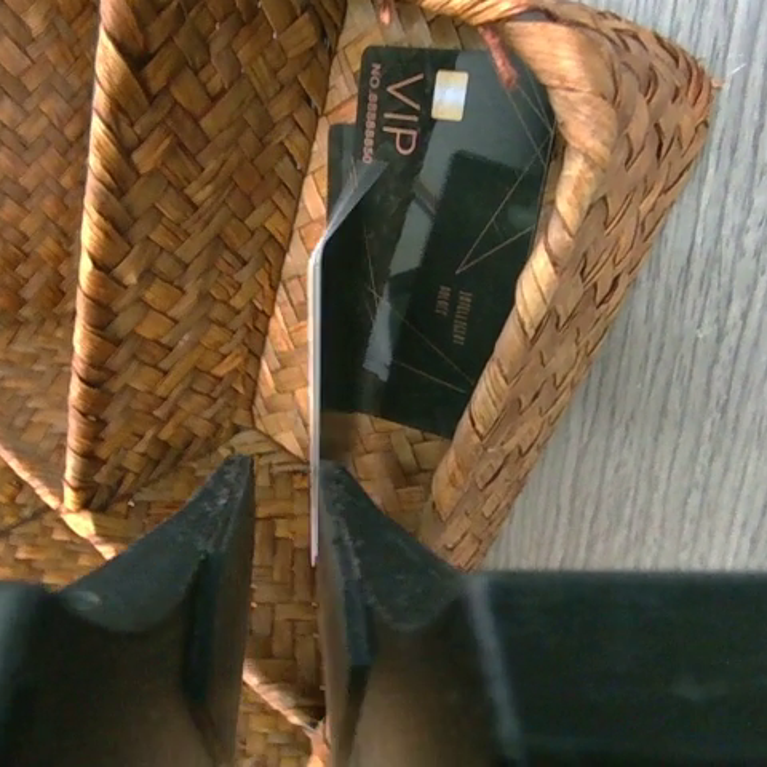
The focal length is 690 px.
### If the camera turned toward the basket seen at 160,240 and badly overshot, from which edge of the view would the basket seen at 160,240 leave, right or left?
right

### If the robot shifts sideways to the camera's right, does it go toward or away from the basket seen at 160,240?
away from

